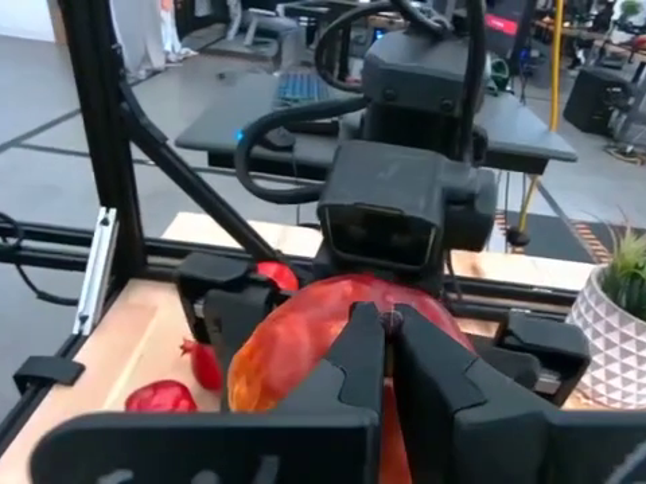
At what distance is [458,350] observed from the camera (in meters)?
0.076

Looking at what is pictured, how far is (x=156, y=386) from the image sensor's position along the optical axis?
398 millimetres

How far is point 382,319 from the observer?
0.093m

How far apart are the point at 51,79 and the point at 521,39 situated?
14.263ft

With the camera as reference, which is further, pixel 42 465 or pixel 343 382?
pixel 343 382

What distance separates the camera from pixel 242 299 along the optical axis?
196 mm

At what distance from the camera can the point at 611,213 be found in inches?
111.23

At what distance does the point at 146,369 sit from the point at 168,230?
0.265m

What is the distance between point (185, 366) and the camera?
0.488 m

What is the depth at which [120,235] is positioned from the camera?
0.560 metres

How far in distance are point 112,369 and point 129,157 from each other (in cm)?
23.9

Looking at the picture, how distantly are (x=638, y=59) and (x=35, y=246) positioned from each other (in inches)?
203.12

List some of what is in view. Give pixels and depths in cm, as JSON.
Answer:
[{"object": "apple", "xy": [292, 342], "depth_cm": 12.0}]

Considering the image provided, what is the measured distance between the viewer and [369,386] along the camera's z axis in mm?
65

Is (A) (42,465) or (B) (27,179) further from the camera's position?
(B) (27,179)

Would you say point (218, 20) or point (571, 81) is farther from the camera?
point (218, 20)

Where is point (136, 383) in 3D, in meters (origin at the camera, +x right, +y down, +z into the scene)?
(-0.193, 0.148, 0.463)

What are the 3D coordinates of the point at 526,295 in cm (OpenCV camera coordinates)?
(30.1, 7.8, 62.3)
